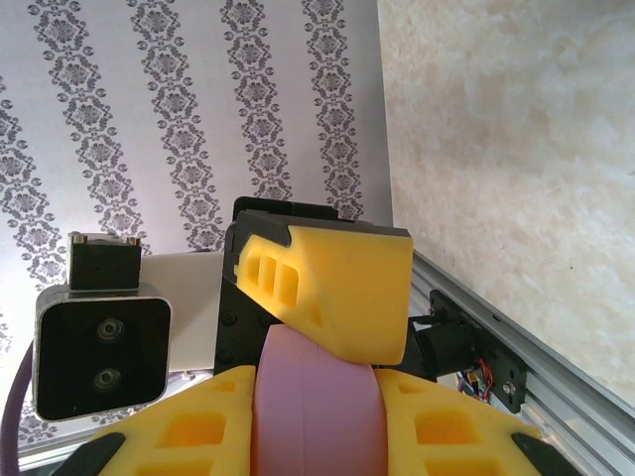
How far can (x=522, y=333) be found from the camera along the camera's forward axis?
1.354 feet

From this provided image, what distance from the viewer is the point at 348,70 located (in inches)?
26.85

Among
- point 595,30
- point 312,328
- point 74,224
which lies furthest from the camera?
point 74,224

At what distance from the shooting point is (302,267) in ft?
0.31

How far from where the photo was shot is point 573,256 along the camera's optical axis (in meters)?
0.32

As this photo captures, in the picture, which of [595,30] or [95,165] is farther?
[95,165]

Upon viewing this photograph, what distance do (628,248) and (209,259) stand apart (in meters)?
0.28

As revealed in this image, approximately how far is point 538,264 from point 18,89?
0.74 metres

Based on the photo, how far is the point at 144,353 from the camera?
140mm

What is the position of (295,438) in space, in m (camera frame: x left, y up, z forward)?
(0.004, -0.035, 0.069)

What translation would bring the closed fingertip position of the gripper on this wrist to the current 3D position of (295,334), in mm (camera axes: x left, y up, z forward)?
(6, 13, 2)

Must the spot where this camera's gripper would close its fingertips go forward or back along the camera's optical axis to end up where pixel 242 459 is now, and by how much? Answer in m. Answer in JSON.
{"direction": "back", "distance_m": 0.027}

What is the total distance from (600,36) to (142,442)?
34.2 centimetres

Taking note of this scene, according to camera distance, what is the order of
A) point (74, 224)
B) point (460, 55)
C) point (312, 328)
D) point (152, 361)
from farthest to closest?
point (74, 224)
point (460, 55)
point (152, 361)
point (312, 328)

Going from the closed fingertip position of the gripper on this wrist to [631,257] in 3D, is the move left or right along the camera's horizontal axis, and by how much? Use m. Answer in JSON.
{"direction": "right", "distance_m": 0.219}

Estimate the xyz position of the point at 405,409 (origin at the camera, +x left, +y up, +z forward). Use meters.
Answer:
(-0.016, -0.031, 0.073)

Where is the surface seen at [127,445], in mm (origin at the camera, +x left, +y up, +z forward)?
(30, -32, 61)

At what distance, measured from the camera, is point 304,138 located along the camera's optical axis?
0.70 meters

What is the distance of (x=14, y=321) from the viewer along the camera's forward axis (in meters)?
0.69

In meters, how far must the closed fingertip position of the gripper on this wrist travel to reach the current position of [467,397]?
0.03

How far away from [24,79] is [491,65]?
0.65 meters

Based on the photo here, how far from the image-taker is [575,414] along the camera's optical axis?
0.35 metres

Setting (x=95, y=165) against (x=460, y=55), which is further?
(x=95, y=165)

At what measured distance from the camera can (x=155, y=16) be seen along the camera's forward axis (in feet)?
1.96

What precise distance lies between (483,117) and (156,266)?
36.6 centimetres

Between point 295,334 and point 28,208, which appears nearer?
point 295,334

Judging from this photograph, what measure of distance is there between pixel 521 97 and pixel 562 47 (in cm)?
5.4
